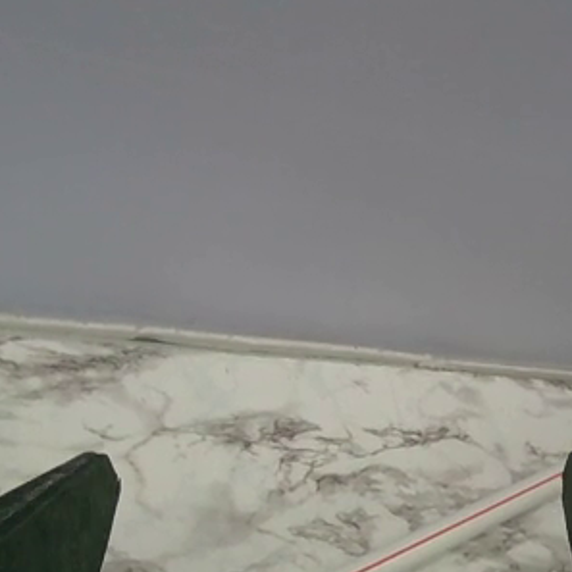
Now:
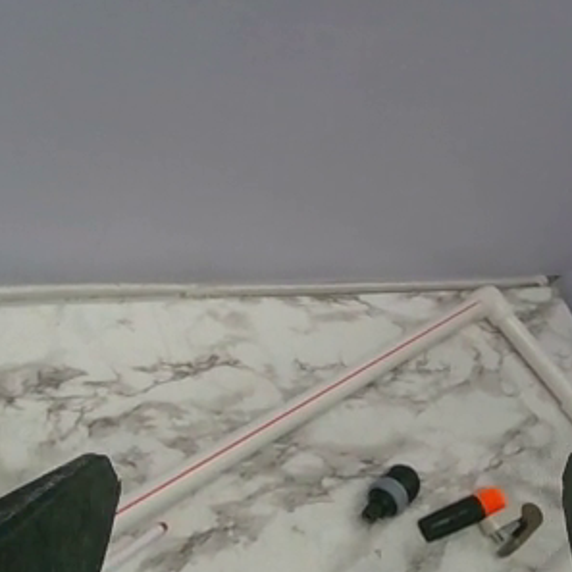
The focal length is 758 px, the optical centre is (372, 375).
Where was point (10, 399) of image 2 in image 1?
[247, 444]
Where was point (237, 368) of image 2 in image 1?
[467, 443]
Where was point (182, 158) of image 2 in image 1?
[441, 220]
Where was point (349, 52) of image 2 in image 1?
out of view
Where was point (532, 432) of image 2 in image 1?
out of view
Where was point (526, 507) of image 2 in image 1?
out of view
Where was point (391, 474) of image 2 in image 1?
out of view
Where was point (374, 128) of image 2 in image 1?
out of view
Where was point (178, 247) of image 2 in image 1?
[420, 314]
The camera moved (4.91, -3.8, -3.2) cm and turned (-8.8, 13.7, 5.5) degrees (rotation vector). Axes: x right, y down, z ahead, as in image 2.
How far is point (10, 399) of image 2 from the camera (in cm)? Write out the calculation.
In image 1: (247, 444)
Lens distortion: small
Corrected for the turn = (247, 444) rotated by (8.8, -13.7, -5.5) degrees = (52, 349)
Disparity in y = 349 - 399 = -50 px
Pixels from centre = 349 - 375 = -26 px
Depth = (focal length * move down - pixels from centre * move ahead) / disparity = (758 * (-3.8) - (-26) * (-3.2)) / (-50) = (-2880.4 - 83.2) / (-50) = -2963.6 / (-50) = 59.3 cm
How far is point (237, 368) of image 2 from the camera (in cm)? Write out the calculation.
In image 1: (467, 443)
Lens distortion: small
Corrected for the turn = (467, 443) rotated by (8.8, -13.7, -5.5) degrees = (285, 325)
Disparity in x = 285 - 237 = 48 px
Pixels from centre = 285 - 372 = -87 px
Depth = (focal length * move right - pixels from centre * move ahead) / disparity = (758 * 4.91 - (-87) * (-3.2)) / 48 = (3721.78 - 278.4) / 48 = 3443.38 / 48 = 71.7 cm
